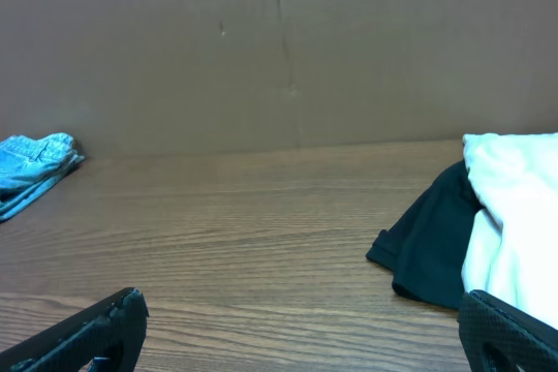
Compute the distance along the gripper's forward axis from the finger tips to the black garment at 421,248.
Approx. 20.7 cm.
You're trying to reach the black garment at 421,248. Move left or right?
Right.
